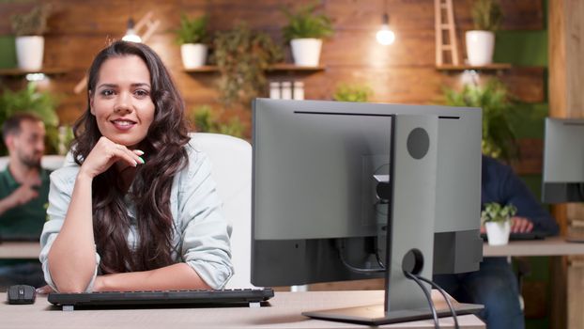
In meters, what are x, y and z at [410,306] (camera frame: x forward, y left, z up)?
(2.10, -0.25, -0.30)

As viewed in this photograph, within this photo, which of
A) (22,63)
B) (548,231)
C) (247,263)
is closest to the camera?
(247,263)

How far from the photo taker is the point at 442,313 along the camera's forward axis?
2080 mm

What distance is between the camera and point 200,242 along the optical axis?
8.38 feet

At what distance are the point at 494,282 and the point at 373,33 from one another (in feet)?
8.84

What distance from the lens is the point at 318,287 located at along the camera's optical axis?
197 inches

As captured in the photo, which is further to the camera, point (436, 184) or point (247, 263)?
point (247, 263)

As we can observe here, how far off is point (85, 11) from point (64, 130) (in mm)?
868

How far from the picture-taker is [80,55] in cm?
685

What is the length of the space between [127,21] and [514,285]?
345cm

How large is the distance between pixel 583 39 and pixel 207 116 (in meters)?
2.45

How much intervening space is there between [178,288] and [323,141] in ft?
2.12

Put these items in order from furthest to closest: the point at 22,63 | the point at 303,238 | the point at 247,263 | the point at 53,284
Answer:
the point at 22,63 > the point at 247,263 > the point at 53,284 > the point at 303,238

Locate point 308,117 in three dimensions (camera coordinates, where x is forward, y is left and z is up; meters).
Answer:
(2.00, -0.03, 0.10)

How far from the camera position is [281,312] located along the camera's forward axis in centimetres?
215

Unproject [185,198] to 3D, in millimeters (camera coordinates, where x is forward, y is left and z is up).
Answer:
(2662, 286, -92)

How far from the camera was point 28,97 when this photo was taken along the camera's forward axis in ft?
21.8

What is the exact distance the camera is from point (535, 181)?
6.77m

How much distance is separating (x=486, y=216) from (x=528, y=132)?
259cm

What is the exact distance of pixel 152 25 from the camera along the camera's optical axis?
22.3 feet

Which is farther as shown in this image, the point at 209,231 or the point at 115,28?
the point at 115,28

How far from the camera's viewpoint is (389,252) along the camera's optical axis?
6.70 feet

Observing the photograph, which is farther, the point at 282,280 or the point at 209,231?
the point at 209,231
